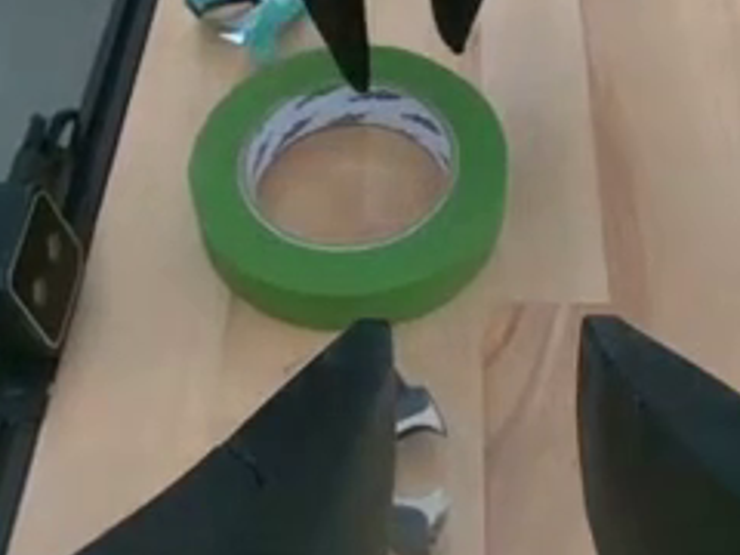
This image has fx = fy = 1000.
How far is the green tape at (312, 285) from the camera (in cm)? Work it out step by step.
True size ~ 11.6 cm
Edges: (196, 206), (507, 165)
Apparent size = sqrt((507 - 196)**2 + (206 - 165)**2) = 314 px
Distance from the camera = focal length * true size / apparent size = 1000 * 11.6 / 314 = 36.9 cm
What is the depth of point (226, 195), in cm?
36.7
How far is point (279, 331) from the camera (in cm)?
36.0
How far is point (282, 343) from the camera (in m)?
0.36
